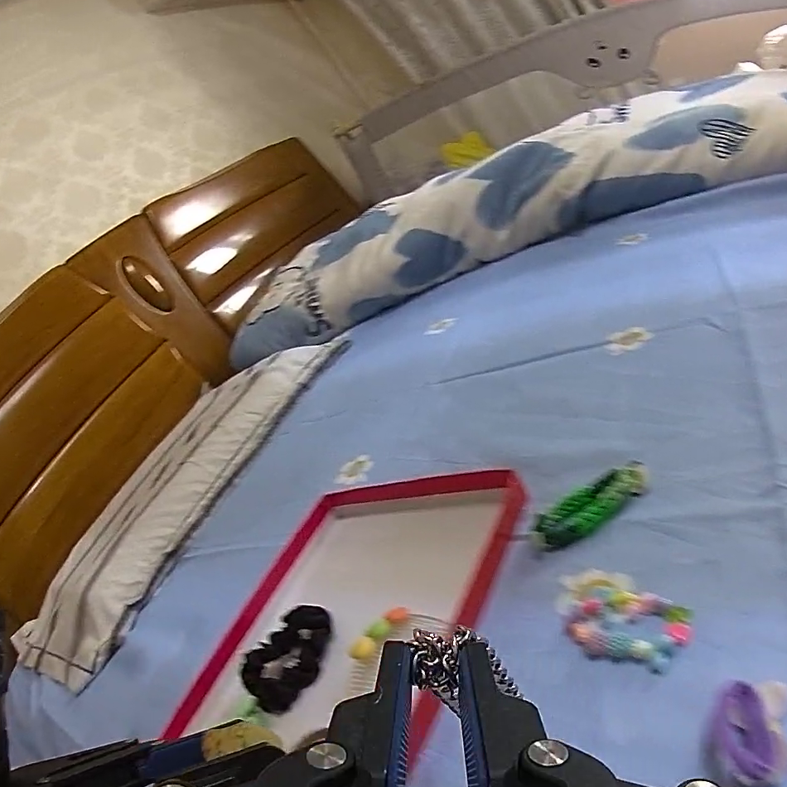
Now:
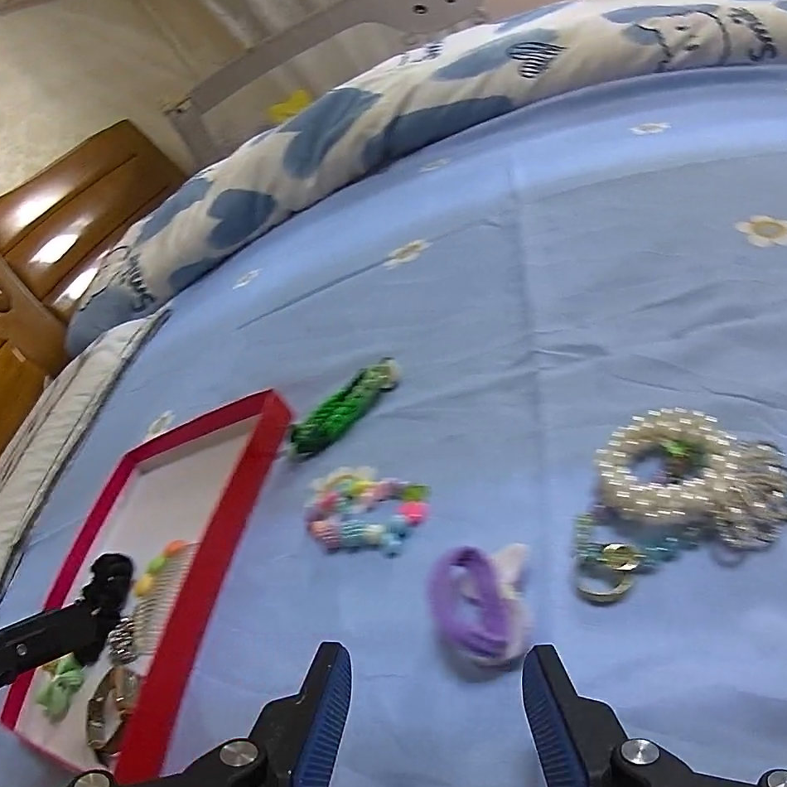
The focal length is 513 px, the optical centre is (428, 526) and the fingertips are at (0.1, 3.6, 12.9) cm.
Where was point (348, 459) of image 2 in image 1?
[600, 562]
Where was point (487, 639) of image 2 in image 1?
[757, 765]
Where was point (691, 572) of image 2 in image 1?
out of view
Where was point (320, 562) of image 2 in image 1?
[578, 665]
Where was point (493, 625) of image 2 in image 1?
[762, 754]
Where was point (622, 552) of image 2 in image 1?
out of view
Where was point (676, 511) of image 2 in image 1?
out of view
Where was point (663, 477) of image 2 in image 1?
out of view
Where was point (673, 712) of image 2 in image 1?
out of view
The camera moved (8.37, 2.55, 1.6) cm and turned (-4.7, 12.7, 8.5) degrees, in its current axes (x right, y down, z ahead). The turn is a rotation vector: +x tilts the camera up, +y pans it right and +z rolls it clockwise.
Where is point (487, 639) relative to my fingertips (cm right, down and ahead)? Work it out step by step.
In image 1: (757, 765)
Lens distortion: too large to triangulate
Depth: about 18.2 cm
Right of the camera = (x - centre x) * depth / focal length = (487 - 428) * 18.2 / 513 = 2.1 cm
Down from the camera = (y - centre y) * depth / focal length = (639 - 526) * 18.2 / 513 = 4.0 cm
Offset = (right, down, depth) - fingertips = (2.1, 4.0, 18.2) - (0.1, 3.6, 12.9) = (2.0, 0.4, 5.3) cm
Between the fingers? no
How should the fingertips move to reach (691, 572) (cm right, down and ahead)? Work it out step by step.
In image 1: out of view, so can't triangulate
Depth: about 16.5 cm
Right of the camera: about 9.3 cm
Down from the camera: about 1.7 cm
Offset = (right, down, depth) - fingertips = (9.3, 1.7, 16.5) - (0.1, 3.6, 12.9) = (9.2, -1.9, 3.6) cm
Between the fingers? no
